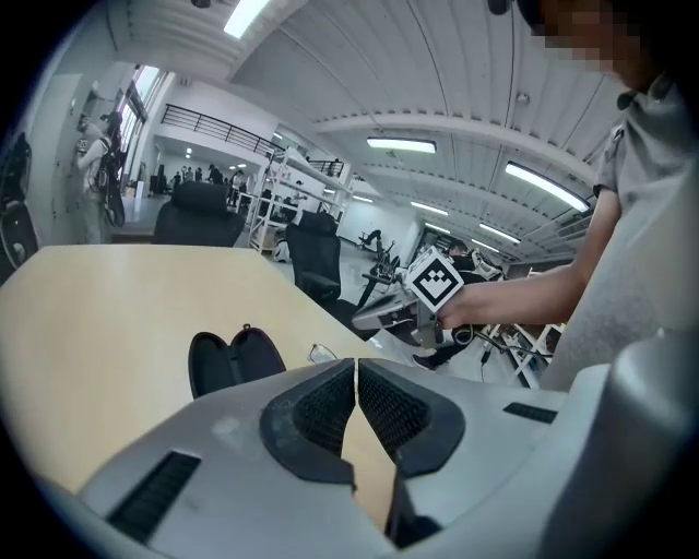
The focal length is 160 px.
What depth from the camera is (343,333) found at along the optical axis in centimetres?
43.9

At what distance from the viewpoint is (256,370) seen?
0.223m

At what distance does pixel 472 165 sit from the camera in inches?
84.01

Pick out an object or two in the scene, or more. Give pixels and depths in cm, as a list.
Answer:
- case (236, 358): 22.8 cm

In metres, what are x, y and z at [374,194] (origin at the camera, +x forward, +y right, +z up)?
(4.523, 0.633, 2.470)

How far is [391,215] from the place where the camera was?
4626 millimetres

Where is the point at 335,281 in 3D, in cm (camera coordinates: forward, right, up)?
(137.6, -14.0, -2.1)

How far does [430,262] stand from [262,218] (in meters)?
3.159

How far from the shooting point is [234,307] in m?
0.358

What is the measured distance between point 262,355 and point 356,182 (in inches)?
207.20

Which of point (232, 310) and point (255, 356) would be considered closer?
point (255, 356)

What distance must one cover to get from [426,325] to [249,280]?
0.531 metres

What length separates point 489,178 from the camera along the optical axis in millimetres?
2196

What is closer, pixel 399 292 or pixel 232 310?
pixel 399 292

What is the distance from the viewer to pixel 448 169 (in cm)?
266.0

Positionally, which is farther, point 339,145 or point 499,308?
point 339,145

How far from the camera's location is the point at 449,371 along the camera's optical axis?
1775 millimetres

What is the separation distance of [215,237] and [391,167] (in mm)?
4224
